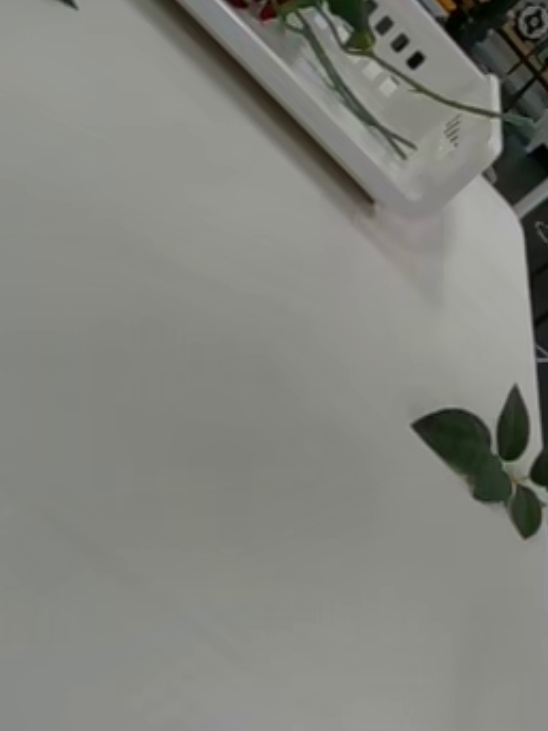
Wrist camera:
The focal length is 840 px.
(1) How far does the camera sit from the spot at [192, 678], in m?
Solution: 0.328 m
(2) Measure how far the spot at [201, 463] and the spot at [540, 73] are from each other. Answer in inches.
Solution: 111.8 in
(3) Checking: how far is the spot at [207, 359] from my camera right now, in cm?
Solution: 44.9 cm
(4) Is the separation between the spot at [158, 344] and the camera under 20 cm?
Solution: no
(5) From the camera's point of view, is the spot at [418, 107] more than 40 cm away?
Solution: yes
